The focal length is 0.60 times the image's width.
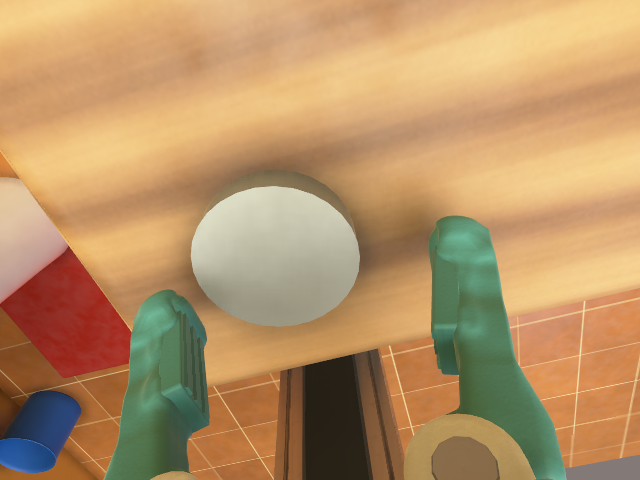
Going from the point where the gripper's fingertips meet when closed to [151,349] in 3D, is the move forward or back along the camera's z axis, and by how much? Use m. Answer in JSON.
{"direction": "back", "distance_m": 0.020}

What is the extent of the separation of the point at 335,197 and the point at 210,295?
0.181 feet

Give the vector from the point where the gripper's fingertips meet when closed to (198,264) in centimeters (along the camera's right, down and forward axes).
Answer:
(-3.7, -0.5, 0.8)

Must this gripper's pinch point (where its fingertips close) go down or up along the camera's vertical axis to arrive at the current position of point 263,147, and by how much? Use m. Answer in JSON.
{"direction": "up", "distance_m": 0.042}

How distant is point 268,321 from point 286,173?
0.055 m

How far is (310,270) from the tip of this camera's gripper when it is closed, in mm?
11

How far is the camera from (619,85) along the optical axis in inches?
4.71

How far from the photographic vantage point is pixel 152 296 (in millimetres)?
115

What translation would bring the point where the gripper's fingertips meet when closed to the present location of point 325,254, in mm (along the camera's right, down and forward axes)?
(5, -8, 8)

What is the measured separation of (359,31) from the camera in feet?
0.360

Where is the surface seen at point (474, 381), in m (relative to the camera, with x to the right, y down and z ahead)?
(0.028, 0.025, 0.071)

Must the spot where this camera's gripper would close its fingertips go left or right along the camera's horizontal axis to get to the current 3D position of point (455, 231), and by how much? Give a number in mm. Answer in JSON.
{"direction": "right", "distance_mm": 38}

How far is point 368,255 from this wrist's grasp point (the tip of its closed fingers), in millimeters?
34

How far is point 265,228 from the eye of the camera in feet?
0.408

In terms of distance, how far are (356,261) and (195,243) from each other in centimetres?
5.3

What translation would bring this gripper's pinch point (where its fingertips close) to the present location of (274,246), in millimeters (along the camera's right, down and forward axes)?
(-12, -11, 6)

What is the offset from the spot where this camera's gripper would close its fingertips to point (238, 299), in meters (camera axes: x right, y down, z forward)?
(-0.026, 0.008, 0.016)

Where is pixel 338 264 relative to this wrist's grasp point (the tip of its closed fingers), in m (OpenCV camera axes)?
(0.009, -0.005, 0.010)

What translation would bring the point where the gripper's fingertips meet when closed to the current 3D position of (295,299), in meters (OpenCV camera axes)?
(-0.006, 0.008, 0.017)

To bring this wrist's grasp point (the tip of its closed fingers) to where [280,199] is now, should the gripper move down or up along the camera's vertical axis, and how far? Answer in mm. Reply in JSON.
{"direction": "up", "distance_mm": 25}
